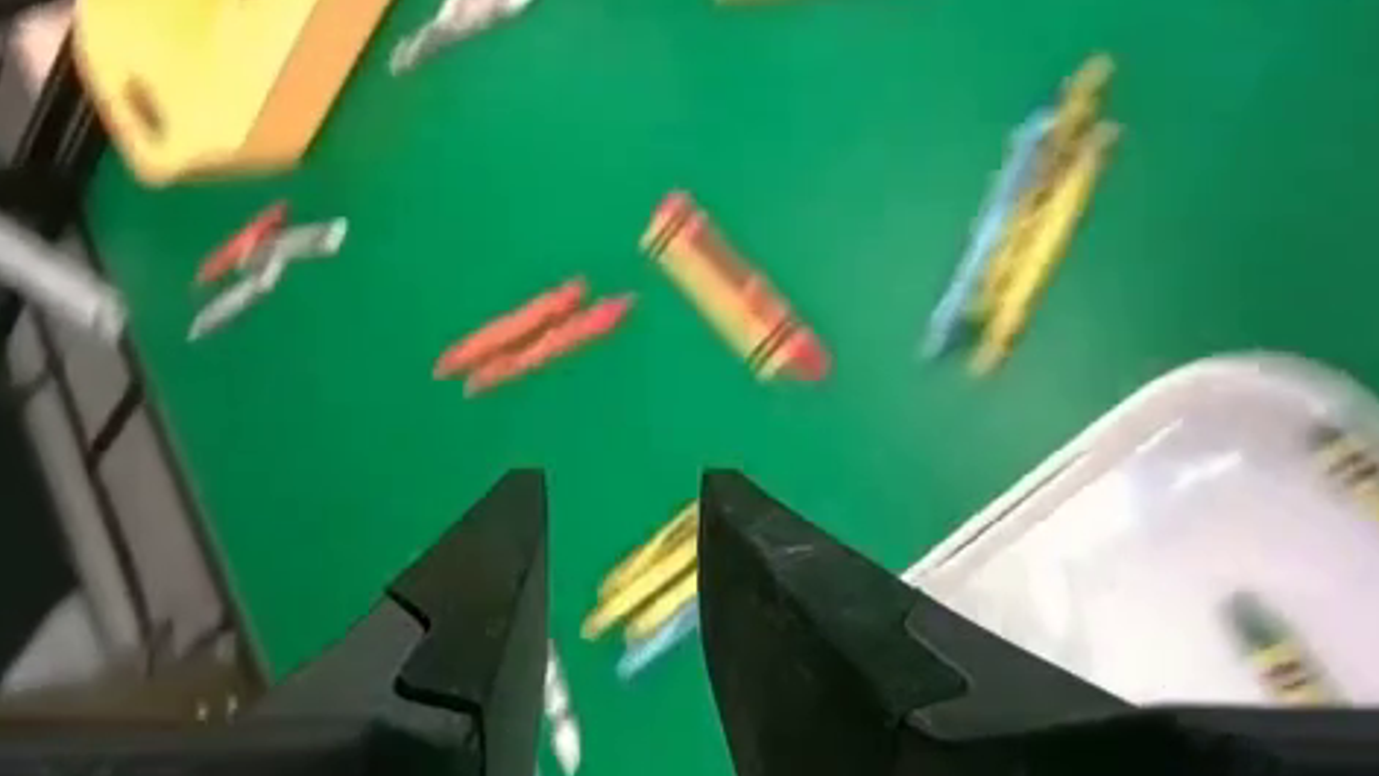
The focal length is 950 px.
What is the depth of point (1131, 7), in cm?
27.3
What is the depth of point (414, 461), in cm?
47.3
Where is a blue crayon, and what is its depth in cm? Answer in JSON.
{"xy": [1029, 136], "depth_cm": 28.5}
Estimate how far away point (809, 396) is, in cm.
34.0
